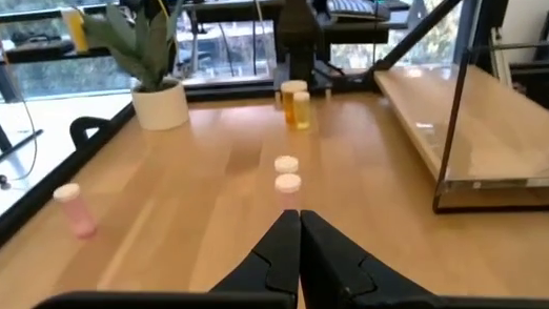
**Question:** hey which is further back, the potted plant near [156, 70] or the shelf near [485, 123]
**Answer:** The potted plant

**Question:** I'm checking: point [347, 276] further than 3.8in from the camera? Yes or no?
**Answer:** No

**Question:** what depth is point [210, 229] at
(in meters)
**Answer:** Approximately 0.387m

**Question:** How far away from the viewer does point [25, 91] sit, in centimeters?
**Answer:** Approximately 326.5cm

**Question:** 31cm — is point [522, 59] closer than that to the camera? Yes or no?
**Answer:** No

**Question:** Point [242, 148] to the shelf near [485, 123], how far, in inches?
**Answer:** Approximately 13.8in

